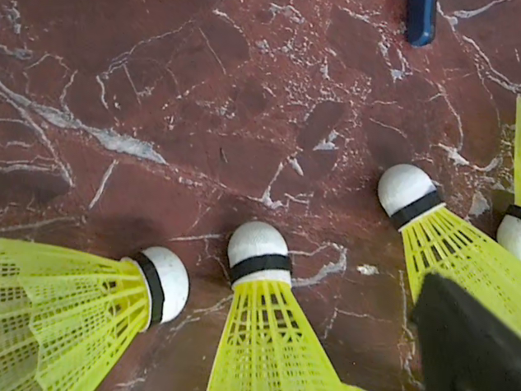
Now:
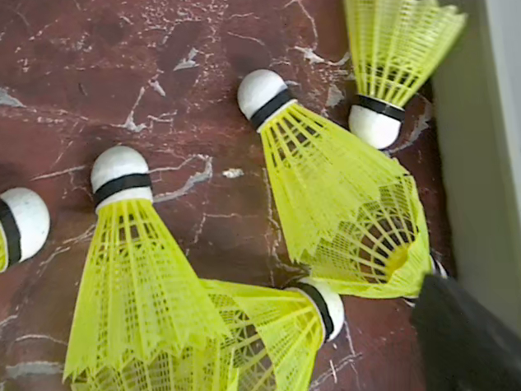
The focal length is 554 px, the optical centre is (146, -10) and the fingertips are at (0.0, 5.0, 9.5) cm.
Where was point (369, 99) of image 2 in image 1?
out of view
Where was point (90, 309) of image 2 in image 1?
out of view
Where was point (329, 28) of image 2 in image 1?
[477, 129]
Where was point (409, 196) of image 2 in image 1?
out of view
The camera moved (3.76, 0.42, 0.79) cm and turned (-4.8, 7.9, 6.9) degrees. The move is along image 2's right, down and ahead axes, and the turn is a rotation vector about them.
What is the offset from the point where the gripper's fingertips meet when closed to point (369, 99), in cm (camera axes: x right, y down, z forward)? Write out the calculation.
In image 1: out of view, so can't triangulate
Depth ≈ 28.5 cm
Right of the camera ≈ 11.5 cm
Down from the camera ≈ 5.2 cm
Offset = (right, down, depth) - fingertips = (11.5, 5.2, 28.5) - (0.0, 5.0, 9.5) = (11.5, 0.2, 19.0) cm
If I closed now, would that point be between the fingertips? no
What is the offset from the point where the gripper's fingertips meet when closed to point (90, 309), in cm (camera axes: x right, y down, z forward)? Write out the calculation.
In image 1: out of view, so can't triangulate
Depth ≈ 20.6 cm
Right of the camera ≈ -2.1 cm
Down from the camera ≈ 11.1 cm
Offset = (right, down, depth) - fingertips = (-2.1, 11.1, 20.6) - (0.0, 5.0, 9.5) = (-2.1, 6.1, 11.1) cm
If I closed now, would that point be between the fingertips? no
